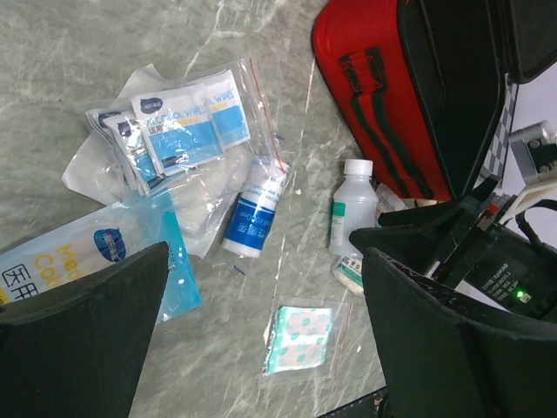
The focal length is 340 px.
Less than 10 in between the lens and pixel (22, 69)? yes
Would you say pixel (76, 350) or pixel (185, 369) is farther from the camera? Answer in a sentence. Of pixel (76, 350) and pixel (185, 369), the more distant from the viewpoint is pixel (185, 369).
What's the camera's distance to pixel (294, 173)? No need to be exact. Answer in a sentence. Pixel (294, 173) is at a depth of 13 in.
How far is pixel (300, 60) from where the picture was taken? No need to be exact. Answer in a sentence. The camera is separated from pixel (300, 60) by 12 in.
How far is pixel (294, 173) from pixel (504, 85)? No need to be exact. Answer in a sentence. The 3D distance between pixel (294, 173) and pixel (504, 85) comes to 14 in.
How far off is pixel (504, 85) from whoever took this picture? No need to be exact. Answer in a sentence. Pixel (504, 85) has a depth from the camera of 18 in.
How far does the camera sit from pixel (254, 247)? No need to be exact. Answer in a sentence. Pixel (254, 247) lies at roughly 10 in from the camera.
